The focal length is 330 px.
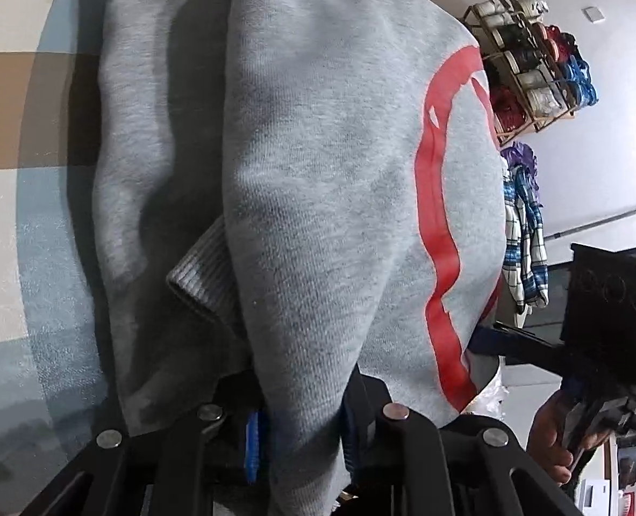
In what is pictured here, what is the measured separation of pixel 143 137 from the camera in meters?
0.10

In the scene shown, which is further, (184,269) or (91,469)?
(184,269)

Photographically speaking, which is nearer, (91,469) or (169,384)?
(91,469)

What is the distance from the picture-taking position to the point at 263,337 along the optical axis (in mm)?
88

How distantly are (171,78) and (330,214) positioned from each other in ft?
0.27

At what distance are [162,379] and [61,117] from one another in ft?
0.41

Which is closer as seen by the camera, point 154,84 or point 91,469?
point 91,469

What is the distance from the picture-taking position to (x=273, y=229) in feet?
0.29

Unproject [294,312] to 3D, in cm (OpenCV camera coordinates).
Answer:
(-0.6, 1.4, 8.6)

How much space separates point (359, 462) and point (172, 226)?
0.09m

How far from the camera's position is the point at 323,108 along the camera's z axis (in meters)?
0.10

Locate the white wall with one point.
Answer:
(621, 105)

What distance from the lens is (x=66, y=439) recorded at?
87mm

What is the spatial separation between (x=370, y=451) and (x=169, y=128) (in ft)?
0.40

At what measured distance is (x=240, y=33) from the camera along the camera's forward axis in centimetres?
9.2

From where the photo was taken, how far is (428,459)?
61 mm

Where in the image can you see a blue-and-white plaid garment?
(523, 245)

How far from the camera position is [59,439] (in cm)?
8.5

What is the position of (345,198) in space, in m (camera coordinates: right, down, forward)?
(0.008, -0.018, 0.098)
